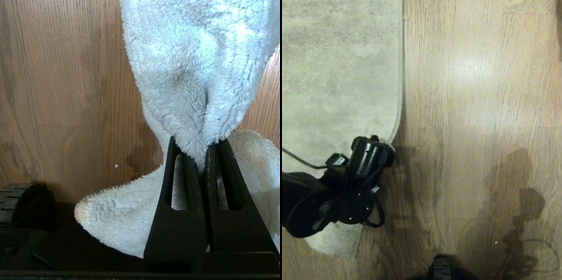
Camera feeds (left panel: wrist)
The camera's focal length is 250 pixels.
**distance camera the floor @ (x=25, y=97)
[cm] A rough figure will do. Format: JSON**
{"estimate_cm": 52}

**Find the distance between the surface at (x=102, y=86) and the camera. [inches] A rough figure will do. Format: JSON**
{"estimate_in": 19}

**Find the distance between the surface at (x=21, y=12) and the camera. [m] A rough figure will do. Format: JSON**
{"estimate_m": 0.46}

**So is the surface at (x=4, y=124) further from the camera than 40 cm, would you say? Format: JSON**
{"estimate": true}

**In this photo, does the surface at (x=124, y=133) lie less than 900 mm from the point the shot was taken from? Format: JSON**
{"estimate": true}

